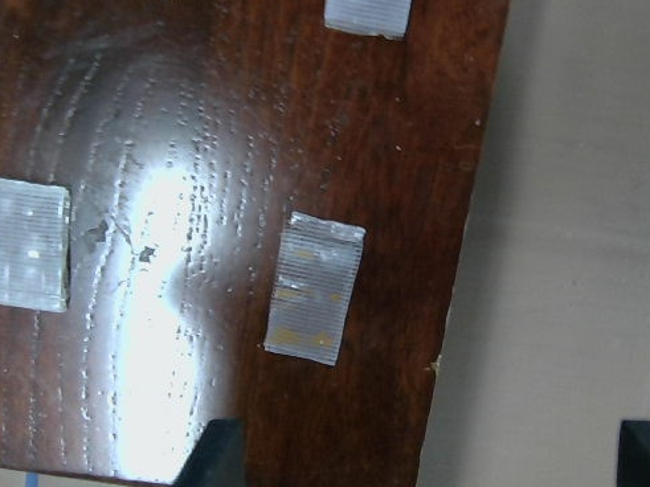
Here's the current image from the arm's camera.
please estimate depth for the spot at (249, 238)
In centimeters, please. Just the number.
25.6
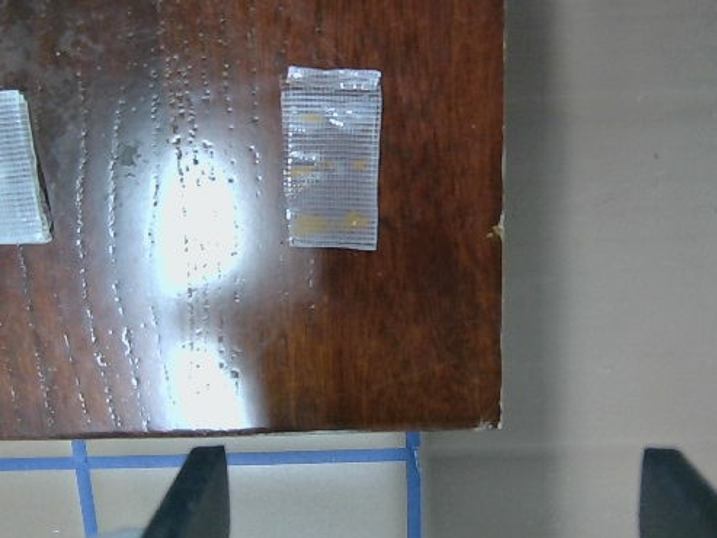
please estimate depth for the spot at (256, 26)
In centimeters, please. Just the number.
22.1
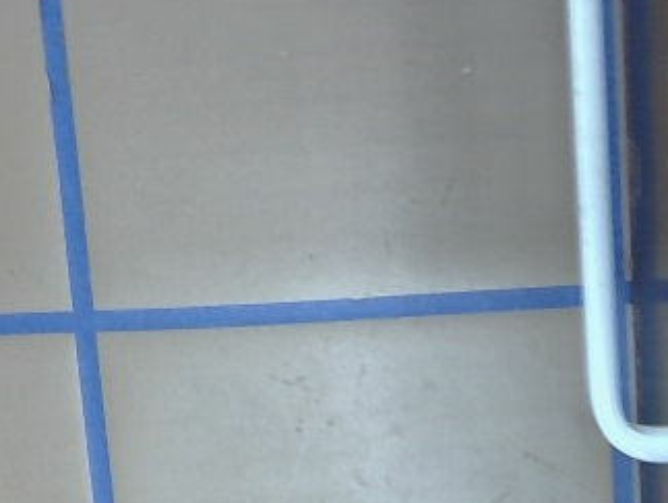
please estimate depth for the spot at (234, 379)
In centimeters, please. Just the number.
44.2
